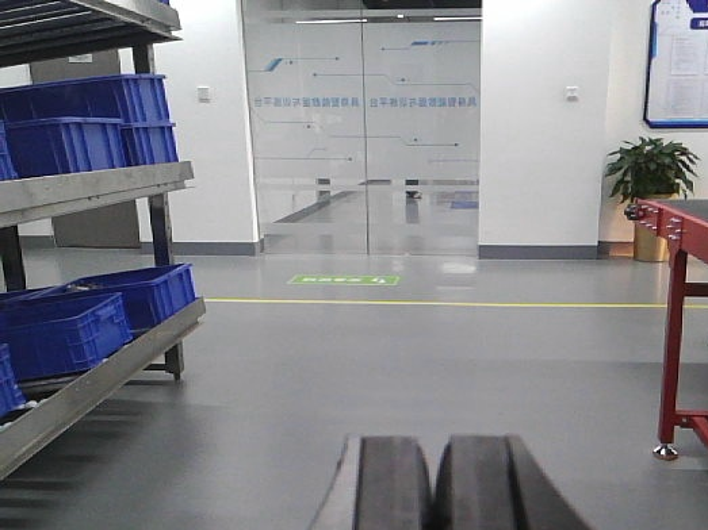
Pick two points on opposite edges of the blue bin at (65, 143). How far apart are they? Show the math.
True span ≈ 13.6 cm
Edge pixels: (63, 118), (69, 172)
Apparent span = sqrt((69 - 63)^2 + (172 - 118)^2) = 54 px
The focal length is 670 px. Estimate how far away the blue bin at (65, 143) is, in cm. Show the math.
Distance from the camera = focal length * true span / apparent span = 670 * 13.6 / 54 = 168.7 cm
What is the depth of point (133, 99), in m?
2.15
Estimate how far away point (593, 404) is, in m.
2.46
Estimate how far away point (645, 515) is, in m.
1.77
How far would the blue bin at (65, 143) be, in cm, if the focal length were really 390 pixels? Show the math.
Distance from the camera = focal length * true span / apparent span = 390 * 13.6 / 54 = 98.2 cm
